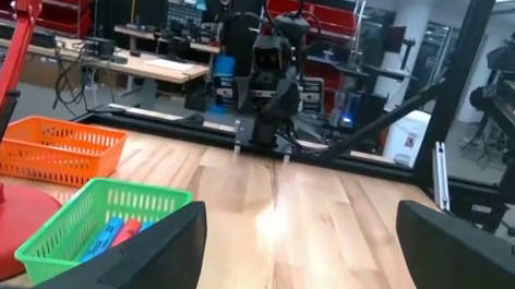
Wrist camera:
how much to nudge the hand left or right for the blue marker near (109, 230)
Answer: Left: 18.6 cm
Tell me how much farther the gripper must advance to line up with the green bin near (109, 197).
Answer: 26.8 cm
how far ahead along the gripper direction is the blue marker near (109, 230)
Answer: 22.9 cm
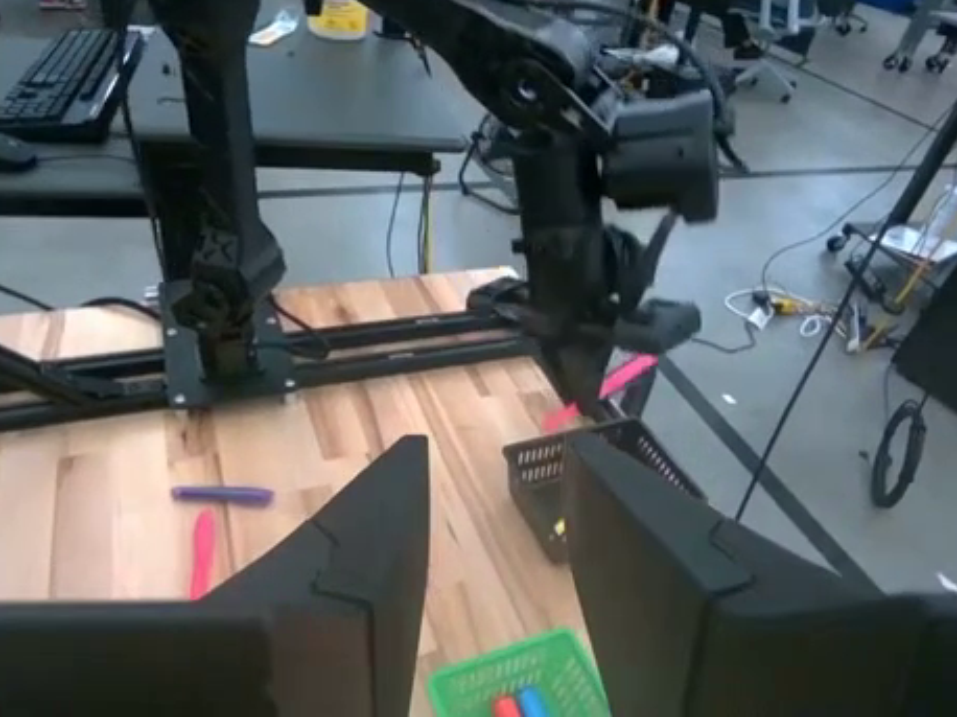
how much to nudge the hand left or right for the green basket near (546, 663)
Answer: Right: 6.9 cm
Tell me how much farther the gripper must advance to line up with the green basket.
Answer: 27.9 cm
